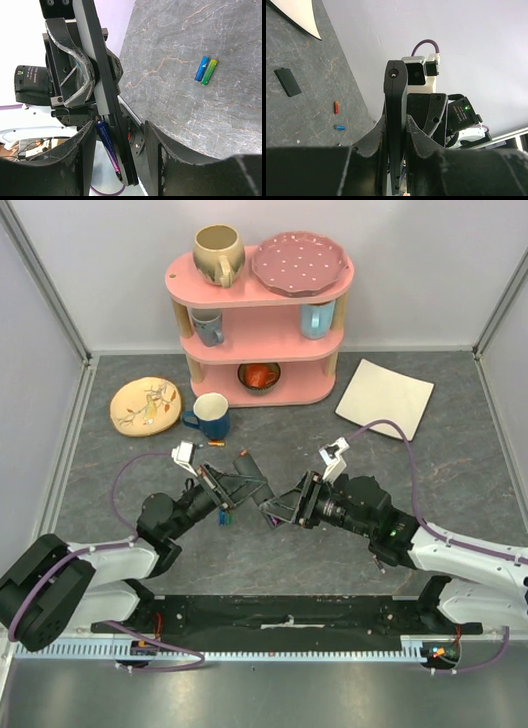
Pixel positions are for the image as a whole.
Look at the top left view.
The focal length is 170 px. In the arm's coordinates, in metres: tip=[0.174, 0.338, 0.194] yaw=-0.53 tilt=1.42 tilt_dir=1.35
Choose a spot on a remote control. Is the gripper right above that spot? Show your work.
Remote control: at (91, 43)
Spot straight below the gripper: (241, 136)
Error right in the picture: about 0.035 m (as if seen from straight overhead; perspective puts the point's pixel left of the landing spot)
Error up in the picture: about 0.047 m
Picture right, in the arm's axes = (cos(yaw), sin(yaw)) = (cos(-0.53), sin(-0.53)) = (0.863, -0.506)
Picture up, in the arm's axes = (-sin(yaw), cos(yaw)) = (0.506, 0.863)
Move = error right * picture right + error up * picture up = 0.035 * (0.863, -0.506) + 0.047 * (0.506, 0.863) = (0.054, 0.023) m
Goal = tip + move = (0.174, 0.338) + (0.054, 0.023) = (0.228, 0.361) m
Length of the move = sqrt(0.054^2 + 0.023^2) = 0.059 m
Lined up (within 0.02 m)? 0.059 >= 0.02, so no
